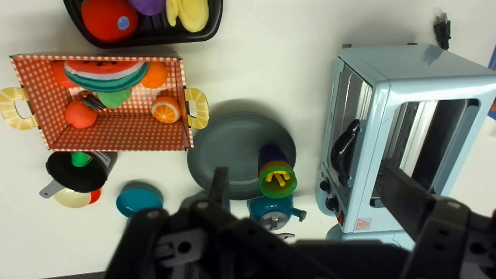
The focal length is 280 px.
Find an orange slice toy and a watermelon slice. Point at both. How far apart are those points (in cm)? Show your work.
Orange slice toy: pixel (166, 110), depth ≈ 55.7 cm
Watermelon slice: pixel (107, 80), depth ≈ 46.8 cm
Difference in the image plane ≈ 8.2 cm
Depth difference = 55.7 - 46.8 = 8.9 cm
Distance = sqrt(difference in the image plane^2 + depth difference^2) = sqrt(8.2^2 + 8.9^2) = 12.1 cm
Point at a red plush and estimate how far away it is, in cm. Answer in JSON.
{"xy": [109, 19], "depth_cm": 44.4}
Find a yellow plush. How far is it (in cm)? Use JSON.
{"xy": [193, 16], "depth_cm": 46.3}
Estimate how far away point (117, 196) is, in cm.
73.4
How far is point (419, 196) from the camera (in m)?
0.126
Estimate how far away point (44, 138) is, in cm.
51.9
